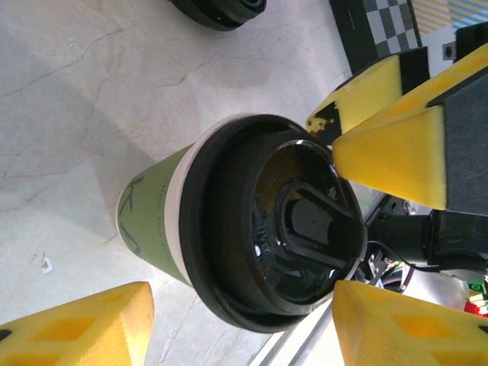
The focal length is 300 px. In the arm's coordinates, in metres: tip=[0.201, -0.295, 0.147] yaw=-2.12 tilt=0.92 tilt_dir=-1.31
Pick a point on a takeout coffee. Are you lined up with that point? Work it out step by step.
Takeout coffee: at (252, 221)
Where the gripper would land, going straight down: (218, 291)
Offset right in the image ~ 0.003 m
Offset up in the image ~ 0.023 m
Image right, in the arm's axes = (cos(yaw), sin(yaw)) = (cos(-2.12), sin(-2.12)) = (-0.522, -0.853)
Image up, in the arm's axes = (-sin(yaw), cos(yaw)) = (0.853, -0.522)
Move = offset right * image right + offset up * image up = 0.003 * (-0.522, -0.853) + 0.023 * (0.853, -0.522) = (0.018, -0.015) m
Goal = tip + move = (0.201, -0.295) + (0.018, -0.015) = (0.219, -0.310) m
Distance to move = sqrt(0.018**2 + (-0.015)**2) = 0.023 m
Lined up (within 0.02 m)? 0.023 >= 0.02, so no
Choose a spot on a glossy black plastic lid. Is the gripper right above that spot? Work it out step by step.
Glossy black plastic lid: at (297, 228)
Where the gripper would land, going straight down: (218, 291)
Offset right in the image ~ 0.027 m
Offset up in the image ~ 0.021 m
Image right, in the arm's axes = (cos(yaw), sin(yaw)) = (cos(-2.12), sin(-2.12)) = (-0.522, -0.853)
Image up, in the arm's axes = (-sin(yaw), cos(yaw)) = (0.853, -0.522)
Move = offset right * image right + offset up * image up = 0.027 * (-0.522, -0.853) + 0.021 * (0.853, -0.522) = (0.004, -0.034) m
Goal = tip + move = (0.201, -0.295) + (0.004, -0.034) = (0.205, -0.329) m
Distance to move = sqrt(0.004**2 + (-0.034)**2) = 0.034 m
Lined up (within 0.02 m)? 0.034 >= 0.02, so no
